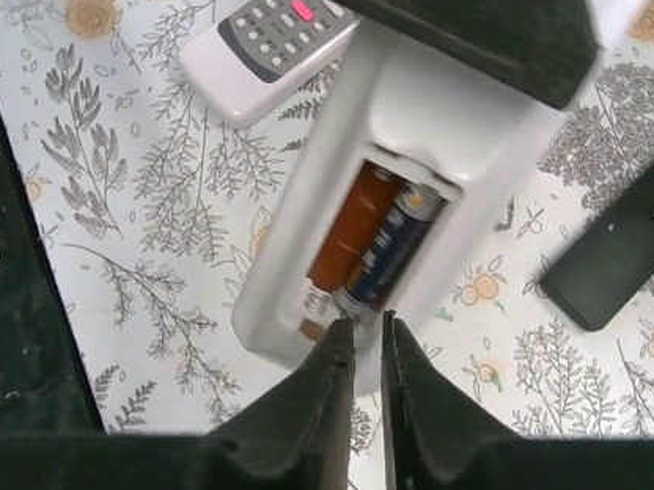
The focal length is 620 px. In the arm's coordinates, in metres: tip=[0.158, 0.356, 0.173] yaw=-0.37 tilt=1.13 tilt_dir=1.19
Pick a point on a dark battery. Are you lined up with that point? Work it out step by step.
Dark battery: at (415, 208)
Spot straight below the gripper: (367, 335)
Offset right in the image ≈ 0.011 m
Offset up in the image ≈ 0.026 m
Image right, in the arm's axes = (cos(yaw), sin(yaw)) = (cos(-0.37), sin(-0.37)) = (0.932, -0.362)
Image up, in the arm's axes = (-sin(yaw), cos(yaw)) = (0.362, 0.932)
Move = offset right × image right + offset up × image up = 0.011 × (0.932, -0.362) + 0.026 × (0.362, 0.932) = (0.020, 0.020) m
Target = tip + move = (0.158, 0.356) + (0.020, 0.020) = (0.178, 0.376) m
Distance to move = √(0.020² + 0.020²) = 0.028 m
Lined up (within 0.02 m)? 0.028 ≥ 0.02, so no
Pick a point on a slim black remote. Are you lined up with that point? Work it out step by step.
Slim black remote: at (612, 261)
Spot straight below the gripper: (367, 335)
Offset right in the image ≈ 0.124 m
Offset up in the image ≈ 0.054 m
Image right, in the arm's axes = (cos(yaw), sin(yaw)) = (cos(-0.37), sin(-0.37)) = (0.932, -0.362)
Image up, in the arm's axes = (-sin(yaw), cos(yaw)) = (0.362, 0.932)
Move = offset right × image right + offset up × image up = 0.124 × (0.932, -0.362) + 0.054 × (0.362, 0.932) = (0.135, 0.005) m
Target = tip + move = (0.158, 0.356) + (0.135, 0.005) = (0.293, 0.361) m
Distance to move = √(0.135² + 0.005²) = 0.135 m
Lined up (within 0.02 m)? 0.135 ≥ 0.02, so no
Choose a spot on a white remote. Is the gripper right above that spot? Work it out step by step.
White remote: at (252, 58)
Spot straight below the gripper: (367, 335)
Offset right in the image ≈ -0.056 m
Offset up in the image ≈ 0.156 m
Image right, in the arm's axes = (cos(yaw), sin(yaw)) = (cos(-0.37), sin(-0.37)) = (0.932, -0.362)
Image up, in the arm's axes = (-sin(yaw), cos(yaw)) = (0.362, 0.932)
Move = offset right × image right + offset up × image up = -0.056 × (0.932, -0.362) + 0.156 × (0.362, 0.932) = (0.004, 0.166) m
Target = tip + move = (0.158, 0.356) + (0.004, 0.166) = (0.162, 0.522) m
Distance to move = √(0.004² + 0.166²) = 0.166 m
Lined up (within 0.02 m)? 0.166 ≥ 0.02, so no
